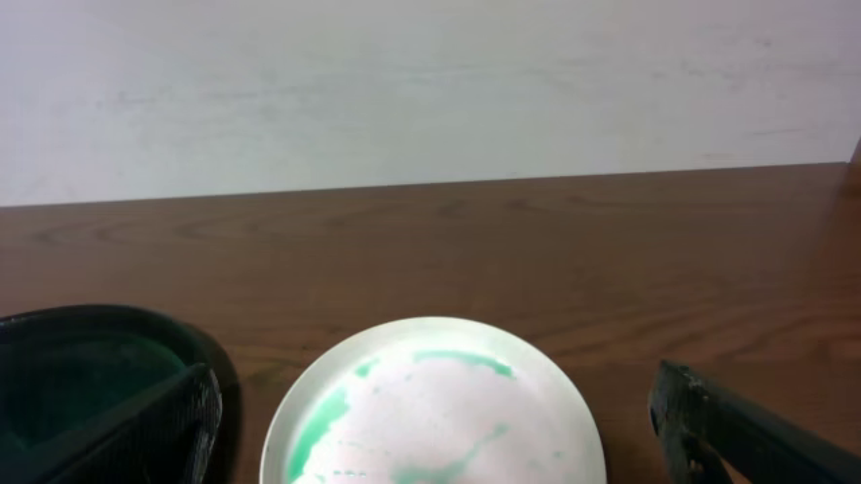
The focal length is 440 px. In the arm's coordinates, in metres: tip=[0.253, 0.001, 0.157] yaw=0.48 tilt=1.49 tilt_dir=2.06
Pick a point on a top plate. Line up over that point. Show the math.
Top plate: pixel (435, 402)
Spot straight below the gripper: below the picture
Gap right in the picture ≈ -0.009 m
Gap up in the picture ≈ 0.131 m
Picture right, in the arm's axes = (cos(yaw), sin(yaw)) = (cos(0.48), sin(0.48)) = (0.887, 0.462)
Picture up, in the arm's axes = (-sin(yaw), cos(yaw)) = (-0.462, 0.887)
Move = gap right × picture right + gap up × picture up = -0.009 × (0.887, 0.462) + 0.131 × (-0.462, 0.887) = (-0.069, 0.112) m
Goal = tip + move = (0.253, 0.001) + (-0.069, 0.112) = (0.184, 0.113) m
Distance to move = √((-0.069)² + 0.112²) = 0.132 m
Lined up before moving (within 0.02 m)? 0.132 ≥ 0.02, so no
